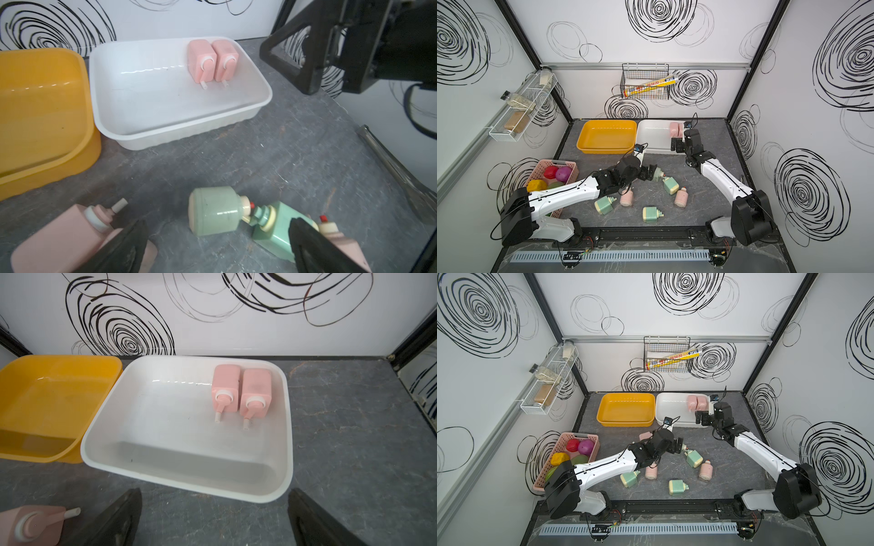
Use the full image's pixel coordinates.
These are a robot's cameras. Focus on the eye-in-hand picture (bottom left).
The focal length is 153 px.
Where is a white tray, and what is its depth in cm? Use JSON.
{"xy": [188, 485], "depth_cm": 21.3}
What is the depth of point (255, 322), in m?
0.392
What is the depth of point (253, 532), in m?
0.238
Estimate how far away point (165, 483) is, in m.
0.218
